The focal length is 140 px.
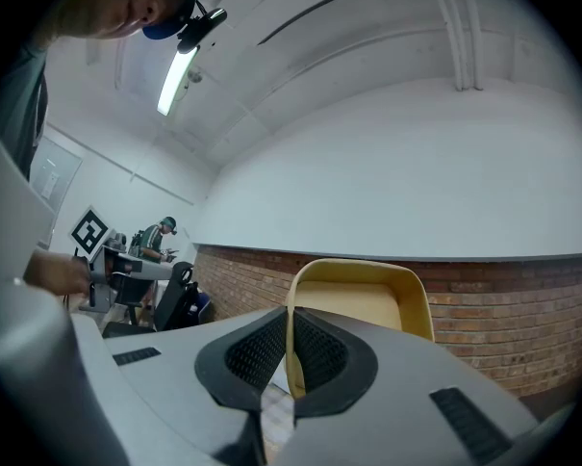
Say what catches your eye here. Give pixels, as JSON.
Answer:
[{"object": "yellow food container", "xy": [360, 311]}]

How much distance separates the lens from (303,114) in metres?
1.55

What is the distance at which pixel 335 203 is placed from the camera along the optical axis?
0.85 meters

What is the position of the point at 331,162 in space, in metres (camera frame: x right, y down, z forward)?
(0.302, -0.533, 1.002)

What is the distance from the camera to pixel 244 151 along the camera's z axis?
2362 mm

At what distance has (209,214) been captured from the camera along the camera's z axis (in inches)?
85.89

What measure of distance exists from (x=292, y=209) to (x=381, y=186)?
0.61 meters

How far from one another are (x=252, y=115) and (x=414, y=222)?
2182mm

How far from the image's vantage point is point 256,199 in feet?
4.69

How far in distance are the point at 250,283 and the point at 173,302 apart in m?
0.65

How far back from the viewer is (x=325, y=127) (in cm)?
122.3

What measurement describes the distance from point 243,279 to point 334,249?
96.3cm

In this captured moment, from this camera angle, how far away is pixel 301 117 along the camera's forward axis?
1.62m

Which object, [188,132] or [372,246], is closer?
[372,246]

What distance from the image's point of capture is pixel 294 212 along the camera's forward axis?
1031 millimetres

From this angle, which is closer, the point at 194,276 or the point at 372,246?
the point at 372,246

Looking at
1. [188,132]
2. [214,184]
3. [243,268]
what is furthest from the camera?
[214,184]

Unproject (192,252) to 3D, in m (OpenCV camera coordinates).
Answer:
(-1.774, 0.356, 2.336)
